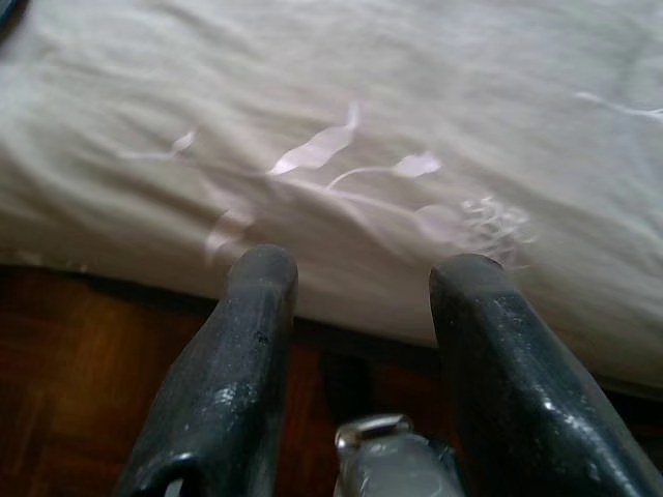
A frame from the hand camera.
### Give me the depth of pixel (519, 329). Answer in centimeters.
6.5 cm

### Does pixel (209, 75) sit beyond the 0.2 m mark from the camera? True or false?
true

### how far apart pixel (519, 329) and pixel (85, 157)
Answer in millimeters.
270 mm

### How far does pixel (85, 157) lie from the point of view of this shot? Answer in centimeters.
25.3 cm

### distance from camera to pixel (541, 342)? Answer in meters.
0.063 m

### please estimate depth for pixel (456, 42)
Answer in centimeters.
27.5 cm

